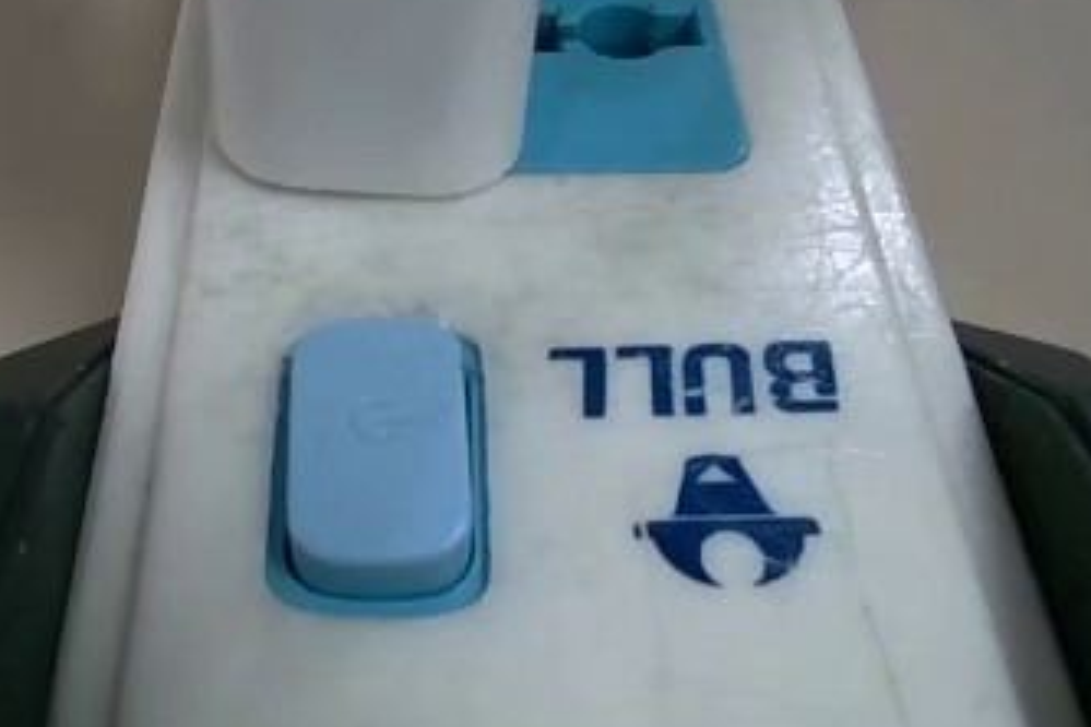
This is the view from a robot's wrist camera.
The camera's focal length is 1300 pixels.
A gripper closing on the blue switch at (x=375, y=525) needs an opening of about 12mm.
The overall length of the blue switch at (x=375, y=525) works out to 19mm.
